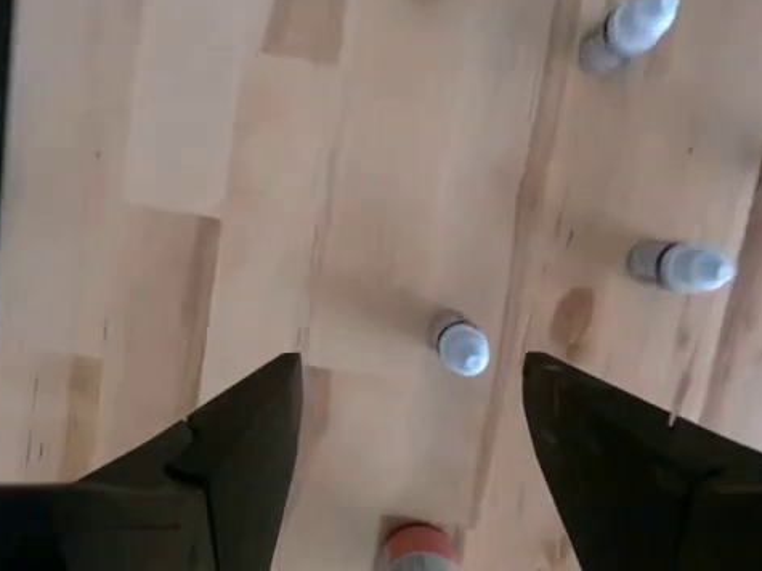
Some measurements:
If a wipe transition reveals the image starting from the right edge, is the gripper revealed after or before the bottle at (687, 268)? Return JSON.
Answer:
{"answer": "after"}
Suppose the image is rotated so its right edge becomes the top edge. Would the white dropper cap at (462, 347) be below or above the bottle at (687, 268)? Return JSON.
Answer:
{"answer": "below"}
